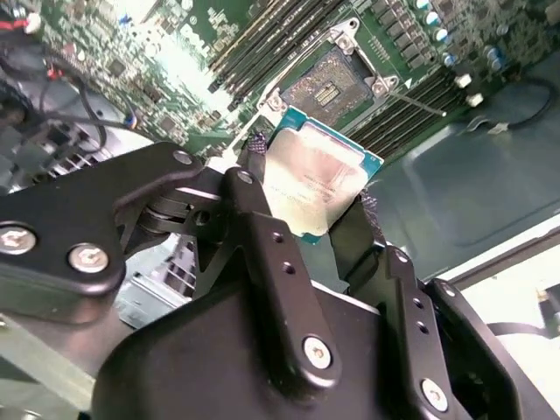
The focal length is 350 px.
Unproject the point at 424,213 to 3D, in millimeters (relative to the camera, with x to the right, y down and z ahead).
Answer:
(108, 4, 256)

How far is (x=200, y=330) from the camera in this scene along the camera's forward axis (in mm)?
62

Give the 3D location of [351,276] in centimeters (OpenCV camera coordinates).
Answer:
(2.8, 2.6, 13.2)

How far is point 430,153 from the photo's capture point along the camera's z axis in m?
0.300

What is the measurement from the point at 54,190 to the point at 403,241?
22.9cm

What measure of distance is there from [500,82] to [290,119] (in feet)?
0.772

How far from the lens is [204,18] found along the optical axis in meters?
0.260

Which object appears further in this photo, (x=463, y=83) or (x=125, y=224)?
(x=463, y=83)

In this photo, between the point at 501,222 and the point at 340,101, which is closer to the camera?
the point at 501,222

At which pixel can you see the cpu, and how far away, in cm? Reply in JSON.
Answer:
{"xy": [316, 179], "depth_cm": 14.3}

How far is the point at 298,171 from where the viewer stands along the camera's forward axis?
0.462ft

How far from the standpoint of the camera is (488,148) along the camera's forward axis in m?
0.254

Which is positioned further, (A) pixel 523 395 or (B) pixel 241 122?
(B) pixel 241 122

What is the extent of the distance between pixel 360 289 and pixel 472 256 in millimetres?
116

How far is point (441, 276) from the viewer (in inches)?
7.80

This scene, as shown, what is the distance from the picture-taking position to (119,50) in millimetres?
274

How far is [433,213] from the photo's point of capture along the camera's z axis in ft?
0.819

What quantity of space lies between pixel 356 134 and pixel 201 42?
5.84 inches
